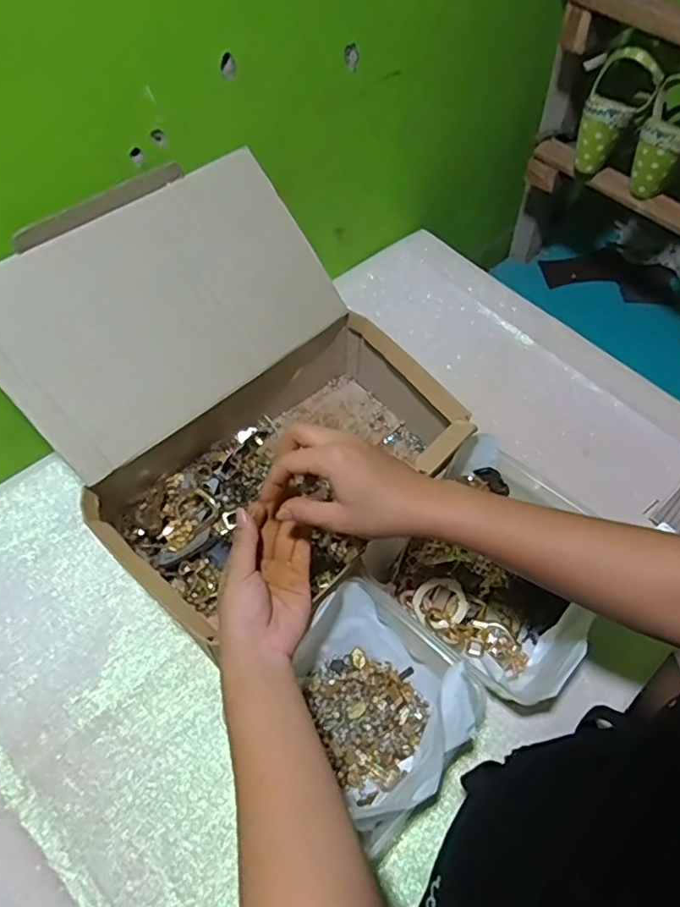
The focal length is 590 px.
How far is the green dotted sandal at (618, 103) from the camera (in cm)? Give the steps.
Opposite edges: (644, 48), (580, 176)
Physical size: about 18.4 cm
Size in pixels = sqrt((644 - 580)^2 + (176 - 48)^2) = 143 px
Distance from the camera = focal length * physical size / size in pixels = 590 * 18.4 / 143 = 75.9 cm
